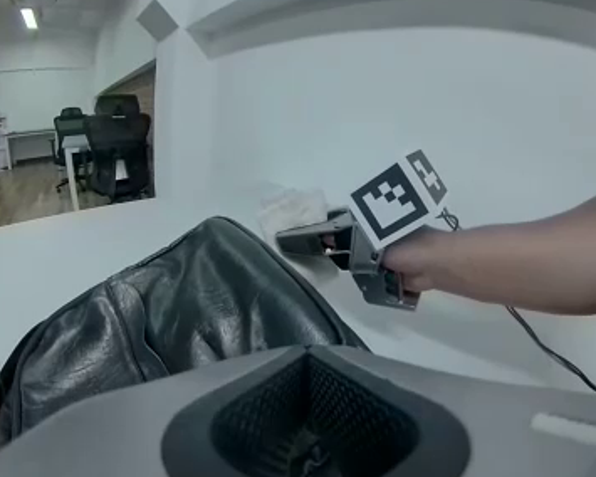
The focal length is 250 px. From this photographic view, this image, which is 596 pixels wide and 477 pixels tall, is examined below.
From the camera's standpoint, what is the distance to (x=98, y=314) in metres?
0.21

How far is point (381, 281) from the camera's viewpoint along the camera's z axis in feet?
0.85

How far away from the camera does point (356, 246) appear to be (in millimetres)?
238

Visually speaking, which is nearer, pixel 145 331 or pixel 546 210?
pixel 145 331

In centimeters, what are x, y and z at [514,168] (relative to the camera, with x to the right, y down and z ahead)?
(51.9, -16.3, 47.9)

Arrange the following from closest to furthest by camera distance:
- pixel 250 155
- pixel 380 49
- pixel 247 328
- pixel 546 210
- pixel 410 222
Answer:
1. pixel 247 328
2. pixel 410 222
3. pixel 546 210
4. pixel 380 49
5. pixel 250 155

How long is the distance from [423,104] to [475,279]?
584 millimetres

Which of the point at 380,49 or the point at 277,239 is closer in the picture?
the point at 277,239

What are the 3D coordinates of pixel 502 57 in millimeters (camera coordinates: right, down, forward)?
(488, -430, 417)

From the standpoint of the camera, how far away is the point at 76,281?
342mm

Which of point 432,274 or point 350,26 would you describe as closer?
point 432,274

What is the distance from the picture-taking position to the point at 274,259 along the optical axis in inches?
8.17

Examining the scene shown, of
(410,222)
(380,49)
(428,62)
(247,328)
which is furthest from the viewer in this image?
(380,49)

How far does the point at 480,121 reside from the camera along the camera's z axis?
0.50 metres

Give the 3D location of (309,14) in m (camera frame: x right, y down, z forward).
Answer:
(0.035, -0.812, 0.730)

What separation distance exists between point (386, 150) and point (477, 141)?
0.26 m

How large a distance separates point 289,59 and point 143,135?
150.1cm

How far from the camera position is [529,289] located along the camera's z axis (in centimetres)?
17.2

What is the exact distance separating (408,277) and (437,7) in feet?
2.42

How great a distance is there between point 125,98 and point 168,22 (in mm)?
793

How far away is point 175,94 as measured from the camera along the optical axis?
1.17 m

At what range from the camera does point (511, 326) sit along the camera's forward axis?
33.8cm

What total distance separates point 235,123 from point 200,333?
1191mm
